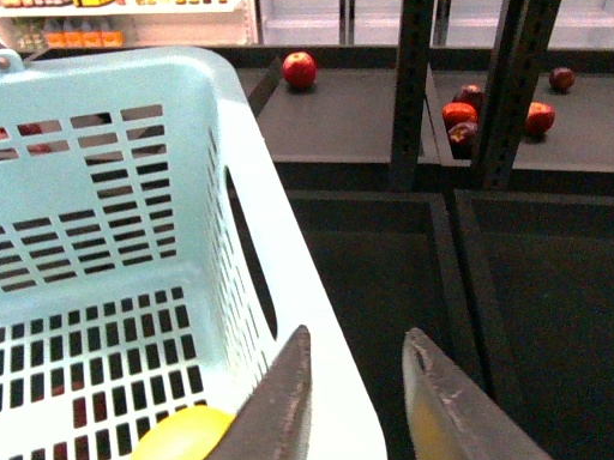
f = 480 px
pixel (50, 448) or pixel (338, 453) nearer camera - Pixel (338, 453).
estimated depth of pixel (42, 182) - 320 millimeters.
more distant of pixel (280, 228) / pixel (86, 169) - Pixel (86, 169).
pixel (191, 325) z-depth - 387 millimeters.
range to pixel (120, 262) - 384 millimeters.
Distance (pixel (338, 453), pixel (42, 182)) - 269 millimeters.
